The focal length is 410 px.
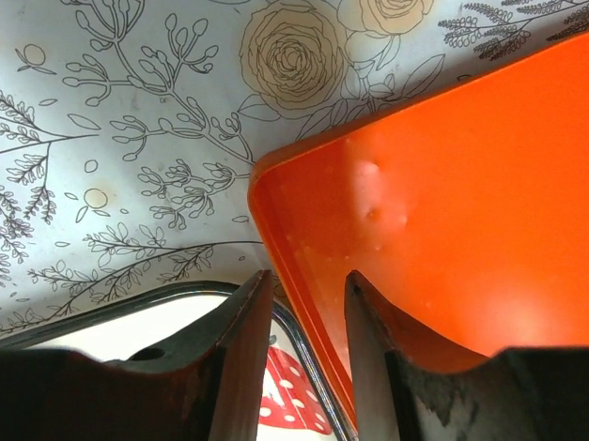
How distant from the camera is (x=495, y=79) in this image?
153 mm

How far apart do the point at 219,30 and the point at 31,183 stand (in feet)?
0.315

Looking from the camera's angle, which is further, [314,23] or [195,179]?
[195,179]

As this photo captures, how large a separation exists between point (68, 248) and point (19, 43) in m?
0.081

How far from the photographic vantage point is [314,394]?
218mm

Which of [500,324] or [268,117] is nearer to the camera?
[268,117]

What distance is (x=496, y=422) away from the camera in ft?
0.111

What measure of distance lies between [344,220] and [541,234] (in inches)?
3.62

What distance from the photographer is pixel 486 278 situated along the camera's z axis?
18.9cm

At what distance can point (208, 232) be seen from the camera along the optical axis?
17.8cm

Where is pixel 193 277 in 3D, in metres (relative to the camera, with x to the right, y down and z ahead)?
(-0.046, 0.026, 0.188)

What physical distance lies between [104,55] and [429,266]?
0.156 m

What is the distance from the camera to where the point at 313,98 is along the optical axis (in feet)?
0.507

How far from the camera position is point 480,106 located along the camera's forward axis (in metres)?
0.157

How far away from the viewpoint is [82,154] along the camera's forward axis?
160mm

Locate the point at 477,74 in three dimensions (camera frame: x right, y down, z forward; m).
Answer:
(0.070, -0.056, 0.153)

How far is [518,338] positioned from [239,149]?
0.170 m

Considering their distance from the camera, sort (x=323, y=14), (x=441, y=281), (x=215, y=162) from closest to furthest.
(x=323, y=14), (x=215, y=162), (x=441, y=281)

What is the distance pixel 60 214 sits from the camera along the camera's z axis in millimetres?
170

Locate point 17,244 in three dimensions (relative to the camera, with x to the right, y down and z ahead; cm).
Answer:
(-11.8, 1.0, 17.5)

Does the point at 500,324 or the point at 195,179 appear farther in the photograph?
the point at 500,324

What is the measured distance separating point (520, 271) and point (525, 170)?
0.051m

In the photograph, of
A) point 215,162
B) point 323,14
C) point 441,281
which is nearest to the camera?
point 323,14
